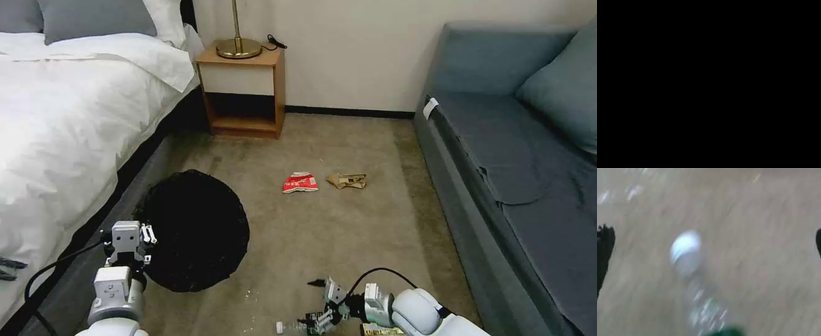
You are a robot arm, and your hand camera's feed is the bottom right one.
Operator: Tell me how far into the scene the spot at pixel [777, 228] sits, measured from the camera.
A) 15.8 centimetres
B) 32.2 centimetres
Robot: B) 32.2 centimetres
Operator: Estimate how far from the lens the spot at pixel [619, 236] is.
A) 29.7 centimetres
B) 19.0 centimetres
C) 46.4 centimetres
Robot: A) 29.7 centimetres
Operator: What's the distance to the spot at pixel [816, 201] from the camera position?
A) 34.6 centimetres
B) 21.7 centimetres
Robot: A) 34.6 centimetres
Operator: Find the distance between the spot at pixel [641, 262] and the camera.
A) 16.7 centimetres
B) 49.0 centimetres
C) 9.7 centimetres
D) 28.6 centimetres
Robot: D) 28.6 centimetres
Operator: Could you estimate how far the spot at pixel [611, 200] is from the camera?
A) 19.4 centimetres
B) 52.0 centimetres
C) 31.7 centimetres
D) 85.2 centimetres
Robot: C) 31.7 centimetres
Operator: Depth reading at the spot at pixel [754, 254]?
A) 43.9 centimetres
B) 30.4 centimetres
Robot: B) 30.4 centimetres
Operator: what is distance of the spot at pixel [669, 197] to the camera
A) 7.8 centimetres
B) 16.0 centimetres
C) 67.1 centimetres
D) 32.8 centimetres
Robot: D) 32.8 centimetres
